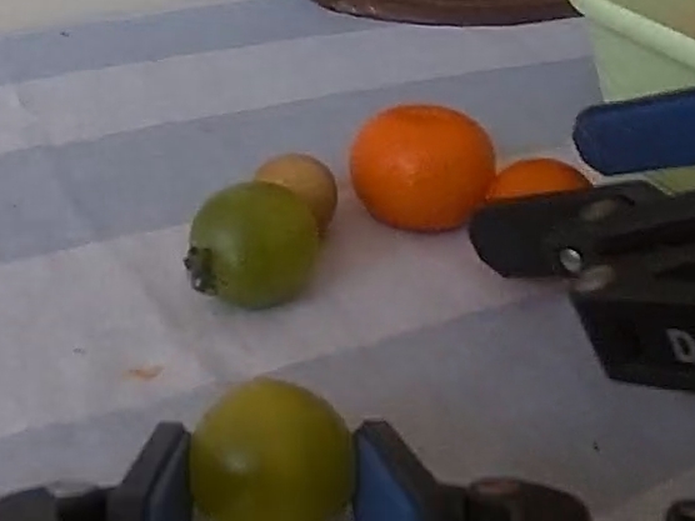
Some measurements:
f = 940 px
Operator: The green fruit near x=273, y=450 is staying where it is; to get the orange near x=419, y=163 there, must it go farther from the camera or closer to it?
A) closer B) farther
Robot: A
Operator: in the image, relative to the orange near x=419, y=163, is the green fruit near x=273, y=450 left or right?
A) right B) left
Robot: B
Operator: Hey, quick question: would the orange near x=419, y=163 be narrow enough for the gripper if the fingers open to 1.6 cm?
A) No B) Yes
Robot: A
Operator: Image-space vertical direction needed to move the green fruit near x=273, y=450 onto the orange near x=419, y=163: up or down?
A) up B) down
Robot: A
